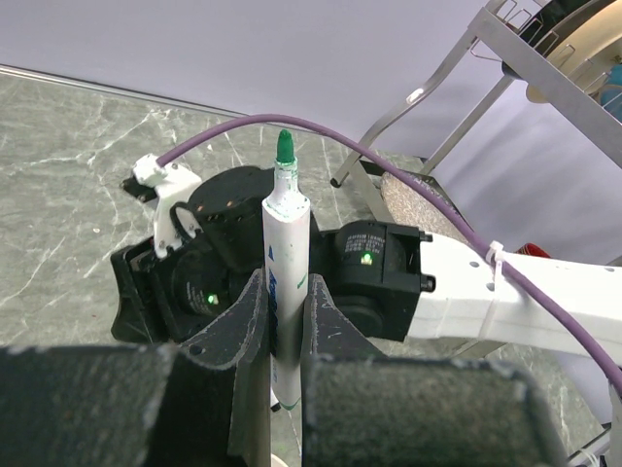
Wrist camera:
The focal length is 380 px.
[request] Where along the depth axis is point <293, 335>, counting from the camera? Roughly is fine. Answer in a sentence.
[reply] Point <293, 335> sits about 12 cm away.
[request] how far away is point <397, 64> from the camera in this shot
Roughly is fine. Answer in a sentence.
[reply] It's 79 cm away.
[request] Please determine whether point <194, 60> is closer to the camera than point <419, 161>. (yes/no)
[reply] Yes
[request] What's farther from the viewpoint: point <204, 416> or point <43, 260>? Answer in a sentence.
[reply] Point <43, 260> is more distant.
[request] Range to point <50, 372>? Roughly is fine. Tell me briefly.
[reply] Approximately 3 cm.
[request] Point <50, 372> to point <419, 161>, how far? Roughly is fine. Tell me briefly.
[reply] Approximately 106 cm.
